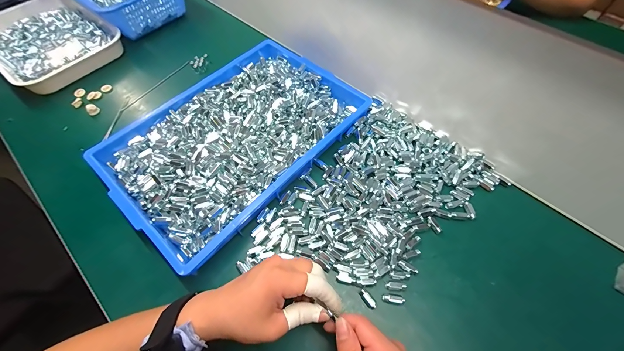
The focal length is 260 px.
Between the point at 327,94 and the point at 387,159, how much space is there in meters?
0.184

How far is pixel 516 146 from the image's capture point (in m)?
0.414

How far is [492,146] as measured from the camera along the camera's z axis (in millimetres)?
442

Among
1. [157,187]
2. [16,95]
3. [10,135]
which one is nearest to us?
[157,187]

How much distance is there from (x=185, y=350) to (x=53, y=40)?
842 mm

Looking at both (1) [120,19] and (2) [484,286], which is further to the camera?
(1) [120,19]

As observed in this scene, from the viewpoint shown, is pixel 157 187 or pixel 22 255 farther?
pixel 22 255

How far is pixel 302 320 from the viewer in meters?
0.282

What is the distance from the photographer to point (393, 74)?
1.698ft

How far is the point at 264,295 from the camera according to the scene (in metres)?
0.262

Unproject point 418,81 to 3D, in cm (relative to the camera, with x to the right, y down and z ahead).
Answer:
(19.4, -17.1, 48.2)

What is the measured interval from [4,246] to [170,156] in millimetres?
1079

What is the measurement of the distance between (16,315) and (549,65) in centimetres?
114.9

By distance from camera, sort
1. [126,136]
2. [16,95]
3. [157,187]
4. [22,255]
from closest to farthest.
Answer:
[157,187] < [126,136] < [16,95] < [22,255]

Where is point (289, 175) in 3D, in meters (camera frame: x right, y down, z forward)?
(-0.036, 0.000, 0.418)

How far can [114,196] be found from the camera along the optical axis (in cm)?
40.3

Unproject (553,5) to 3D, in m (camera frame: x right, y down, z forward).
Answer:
(0.635, -0.448, 0.696)

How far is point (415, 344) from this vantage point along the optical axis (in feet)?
1.131

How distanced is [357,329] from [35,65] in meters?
0.869

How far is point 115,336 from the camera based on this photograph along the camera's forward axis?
0.944 feet

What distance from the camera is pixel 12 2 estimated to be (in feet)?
2.232

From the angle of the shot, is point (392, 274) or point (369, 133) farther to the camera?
point (369, 133)

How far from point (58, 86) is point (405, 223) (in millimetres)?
767
